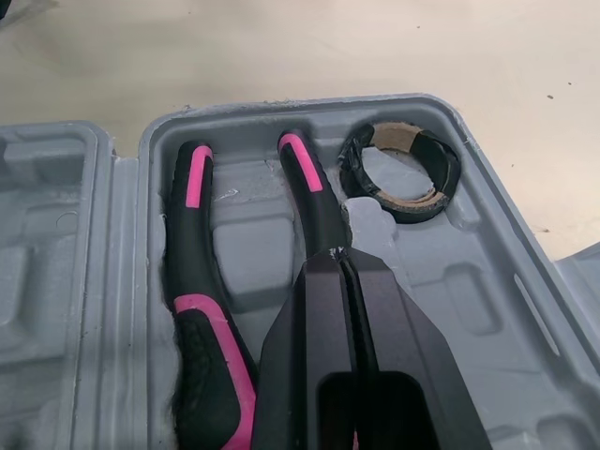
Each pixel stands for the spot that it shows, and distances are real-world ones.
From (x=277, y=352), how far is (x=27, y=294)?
88 millimetres

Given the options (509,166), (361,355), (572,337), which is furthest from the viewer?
(509,166)

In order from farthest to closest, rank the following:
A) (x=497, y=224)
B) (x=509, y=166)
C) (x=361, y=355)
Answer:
(x=509, y=166)
(x=497, y=224)
(x=361, y=355)

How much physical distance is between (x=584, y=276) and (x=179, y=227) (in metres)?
0.126

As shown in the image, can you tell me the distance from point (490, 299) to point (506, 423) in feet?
0.113

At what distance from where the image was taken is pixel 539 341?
0.105m

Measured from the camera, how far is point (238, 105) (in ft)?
0.443

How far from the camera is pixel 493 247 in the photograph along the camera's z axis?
12.2 cm

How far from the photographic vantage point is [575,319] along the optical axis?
0.103 metres

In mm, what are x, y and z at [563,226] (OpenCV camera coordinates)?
(98, 1, 138)

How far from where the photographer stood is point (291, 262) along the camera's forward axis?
118mm

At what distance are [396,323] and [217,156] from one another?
10.0cm

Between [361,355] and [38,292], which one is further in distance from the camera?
[38,292]

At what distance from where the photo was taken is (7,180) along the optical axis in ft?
0.414

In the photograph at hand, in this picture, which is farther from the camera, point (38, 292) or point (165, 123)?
point (165, 123)

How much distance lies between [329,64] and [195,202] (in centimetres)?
10.5

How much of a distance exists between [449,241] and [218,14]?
0.167 meters

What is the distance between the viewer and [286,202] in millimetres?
131

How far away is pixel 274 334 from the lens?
6.9 cm

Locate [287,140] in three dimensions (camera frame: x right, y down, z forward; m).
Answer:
(-0.006, -0.031, 0.133)

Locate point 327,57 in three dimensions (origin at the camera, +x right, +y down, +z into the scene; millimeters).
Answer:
(12, -82, 181)

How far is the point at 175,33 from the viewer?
185 mm

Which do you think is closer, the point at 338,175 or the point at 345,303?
the point at 345,303
